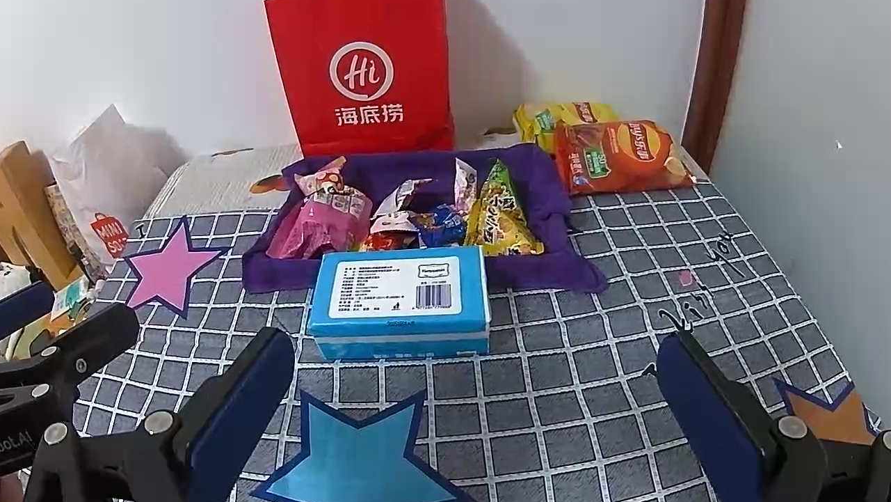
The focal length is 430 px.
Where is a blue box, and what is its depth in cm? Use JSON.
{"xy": [411, 303], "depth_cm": 35.4}
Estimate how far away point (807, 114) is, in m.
0.479
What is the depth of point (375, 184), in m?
0.575
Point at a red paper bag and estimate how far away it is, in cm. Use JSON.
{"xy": [361, 45], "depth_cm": 49.7}
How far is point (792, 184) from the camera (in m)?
0.534
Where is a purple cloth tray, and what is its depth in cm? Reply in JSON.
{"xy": [376, 174], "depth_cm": 58.0}
